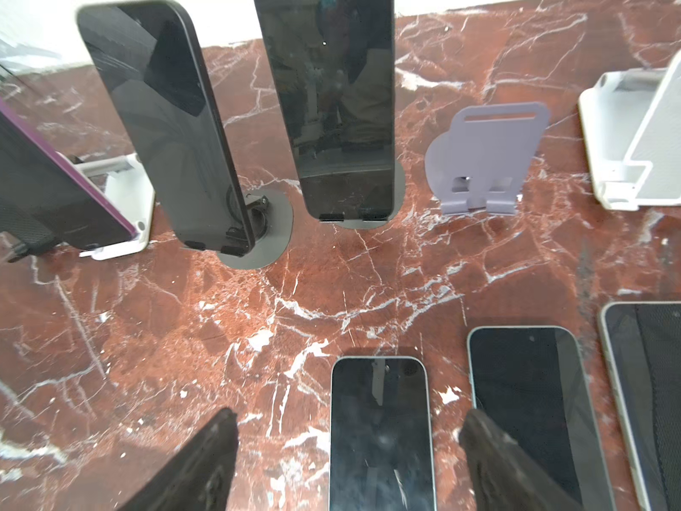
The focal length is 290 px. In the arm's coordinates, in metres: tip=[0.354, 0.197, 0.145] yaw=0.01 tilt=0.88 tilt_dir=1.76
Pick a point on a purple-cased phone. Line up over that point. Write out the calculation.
Purple-cased phone: pixel (28, 168)
Going straight down, the gripper lands at: (382, 402)
Offset right in the image ≈ -0.261 m
Offset up in the image ≈ 0.164 m
Image right, in the arm's axes = (cos(yaw), sin(yaw)) = (cos(0.01), sin(0.01)) = (1.000, 0.010)
Image up, in the arm's axes = (-sin(yaw), cos(yaw)) = (-0.010, 1.000)
Move = offset right * image right + offset up * image up = -0.261 * (1.000, 0.010) + 0.164 * (-0.010, 1.000) = (-0.263, 0.161) m
Target = tip + move = (0.354, 0.197) + (-0.263, 0.161) = (0.091, 0.358) m
Length of the move = sqrt((-0.263)^2 + 0.161^2) = 0.308 m
Lined up before the move (within 0.02 m)? 0.308 >= 0.02, so no
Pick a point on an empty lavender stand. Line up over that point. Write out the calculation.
Empty lavender stand: pixel (487, 155)
Going straight down, the gripper lands at: (382, 402)
Offset right in the image ≈ 0.089 m
Offset up in the image ≈ 0.150 m
Image right, in the arm's axes = (cos(yaw), sin(yaw)) = (cos(0.01), sin(0.01)) = (1.000, 0.010)
Image up, in the arm's axes = (-sin(yaw), cos(yaw)) = (-0.010, 1.000)
Move = offset right * image right + offset up * image up = 0.089 * (1.000, 0.010) + 0.150 * (-0.010, 1.000) = (0.087, 0.151) m
Target = tip + move = (0.354, 0.197) + (0.087, 0.151) = (0.441, 0.348) m
Length of the move = sqrt(0.087^2 + 0.151^2) = 0.174 m
Lined up before the move (within 0.02 m)? 0.174 >= 0.02, so no
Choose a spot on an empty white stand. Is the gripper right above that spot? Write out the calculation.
Empty white stand: pixel (678, 133)
Going straight down, the gripper lands at: (382, 402)
Offset right in the image ≈ 0.205 m
Offset up in the image ≈ 0.149 m
Image right, in the arm's axes = (cos(yaw), sin(yaw)) = (cos(0.01), sin(0.01)) = (1.000, 0.010)
Image up, in the arm's axes = (-sin(yaw), cos(yaw)) = (-0.010, 1.000)
Move = offset right * image right + offset up * image up = 0.205 * (1.000, 0.010) + 0.149 * (-0.010, 1.000) = (0.204, 0.151) m
Target = tip + move = (0.354, 0.197) + (0.204, 0.151) = (0.558, 0.348) m
Length of the move = sqrt(0.204^2 + 0.151^2) = 0.254 m
Lined up (within 0.02 m)? 0.254 >= 0.02, so no
